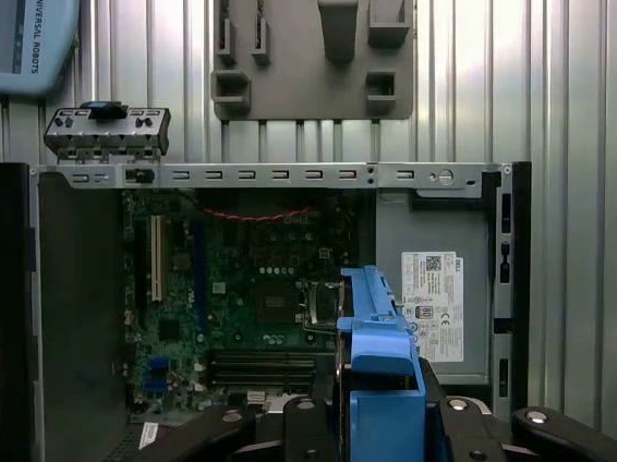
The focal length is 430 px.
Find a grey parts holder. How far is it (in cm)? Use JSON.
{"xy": [305, 13], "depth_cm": 44.3}
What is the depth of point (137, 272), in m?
0.437
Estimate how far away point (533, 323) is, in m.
0.458
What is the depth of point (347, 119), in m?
0.450
